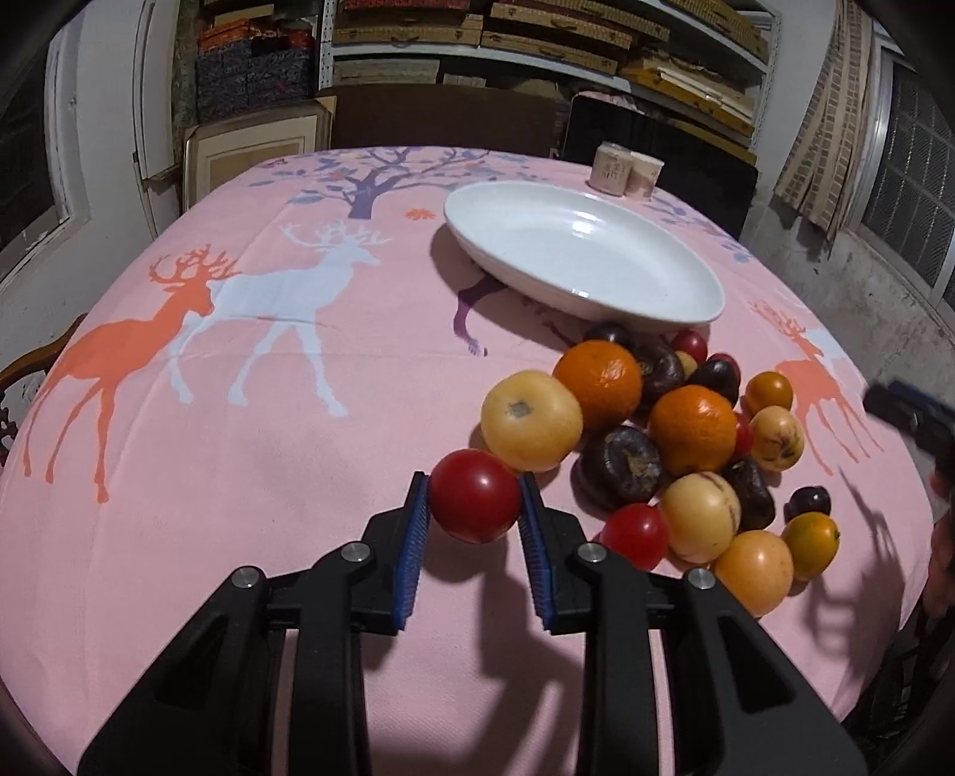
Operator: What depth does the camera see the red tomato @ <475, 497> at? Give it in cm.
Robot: about 10.5 cm
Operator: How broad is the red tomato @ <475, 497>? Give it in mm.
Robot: about 30 mm
